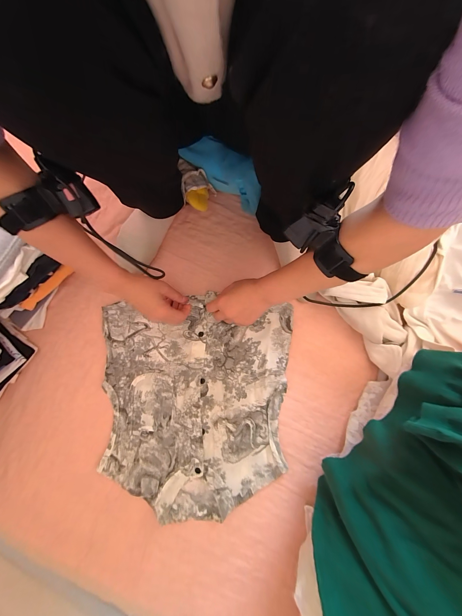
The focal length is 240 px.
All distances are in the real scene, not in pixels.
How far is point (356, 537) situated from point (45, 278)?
61.0cm

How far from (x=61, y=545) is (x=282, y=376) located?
47.9 cm

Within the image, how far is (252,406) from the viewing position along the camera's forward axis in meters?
0.448

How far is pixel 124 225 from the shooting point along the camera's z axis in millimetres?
492

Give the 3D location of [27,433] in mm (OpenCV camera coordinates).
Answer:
(-378, 234, 438)

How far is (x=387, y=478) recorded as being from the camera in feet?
1.002

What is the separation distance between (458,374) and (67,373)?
2.106 ft

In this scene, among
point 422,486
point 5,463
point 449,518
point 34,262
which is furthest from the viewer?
point 5,463

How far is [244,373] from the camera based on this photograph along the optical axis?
457 mm

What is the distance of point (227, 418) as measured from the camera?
444mm

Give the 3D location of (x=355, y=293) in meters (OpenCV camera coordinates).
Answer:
(0.221, -0.025, 0.418)

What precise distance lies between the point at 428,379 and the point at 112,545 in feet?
1.921

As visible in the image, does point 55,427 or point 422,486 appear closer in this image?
point 422,486

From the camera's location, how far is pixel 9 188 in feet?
0.856

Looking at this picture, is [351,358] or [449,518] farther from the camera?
[351,358]

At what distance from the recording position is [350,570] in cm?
27.8

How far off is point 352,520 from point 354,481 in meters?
0.046

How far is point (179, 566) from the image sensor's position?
1.345 ft

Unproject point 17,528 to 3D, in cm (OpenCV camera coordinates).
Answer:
(-36.7, 38.0, 40.6)

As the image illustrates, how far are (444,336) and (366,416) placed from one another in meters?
0.201

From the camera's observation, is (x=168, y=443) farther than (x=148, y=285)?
Yes

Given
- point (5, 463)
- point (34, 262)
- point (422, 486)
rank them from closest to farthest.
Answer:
point (422, 486) < point (34, 262) < point (5, 463)

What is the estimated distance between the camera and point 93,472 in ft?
1.425
